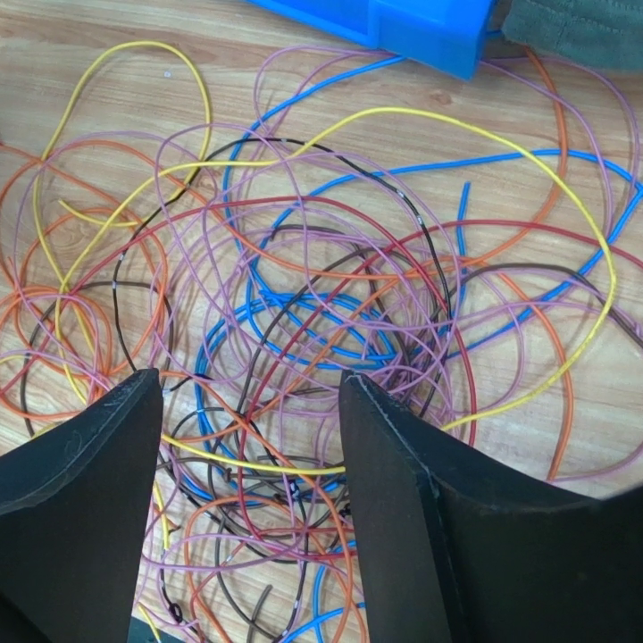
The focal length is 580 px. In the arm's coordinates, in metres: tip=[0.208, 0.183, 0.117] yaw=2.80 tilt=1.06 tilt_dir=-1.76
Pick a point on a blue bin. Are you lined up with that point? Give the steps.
Blue bin: at (430, 29)
Going straight down, the gripper lands at: (314, 395)
Gap right in the picture: about 0.053 m
Gap up in the picture: about 0.127 m
Picture right, in the arm's axes = (cos(yaw), sin(yaw)) = (cos(2.80), sin(2.80)) = (-0.942, 0.335)
Picture up, in the arm's axes = (-sin(yaw), cos(yaw)) = (-0.335, -0.942)
Move = gap right * picture right + gap up * picture up = 0.053 * (-0.942, 0.335) + 0.127 * (-0.335, -0.942) = (-0.092, -0.102) m
New position = tip + move = (0.208, 0.183) + (-0.092, -0.102) = (0.116, 0.081) m
Distance to move = sqrt((-0.092)^2 + (-0.102)^2) = 0.137 m
Lined up (within 0.02 m)? 0.137 >= 0.02, so no
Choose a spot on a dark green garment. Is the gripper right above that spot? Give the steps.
Dark green garment: at (616, 34)
Going straight down, the gripper lands at: (314, 395)
Gap right in the picture: about 0.105 m
Gap up in the picture: about 0.103 m
Picture right, in the arm's axes = (cos(yaw), sin(yaw)) = (cos(2.80), sin(2.80)) = (-0.942, 0.335)
Picture up, in the arm's axes = (-sin(yaw), cos(yaw)) = (-0.335, -0.942)
Move = gap right * picture right + gap up * picture up = 0.105 * (-0.942, 0.335) + 0.103 * (-0.335, -0.942) = (-0.133, -0.062) m
New position = tip + move = (0.208, 0.183) + (-0.133, -0.062) = (0.075, 0.121) m
Distance to move = sqrt((-0.133)^2 + (-0.062)^2) = 0.147 m
Lined up (within 0.02 m)? 0.147 >= 0.02, so no
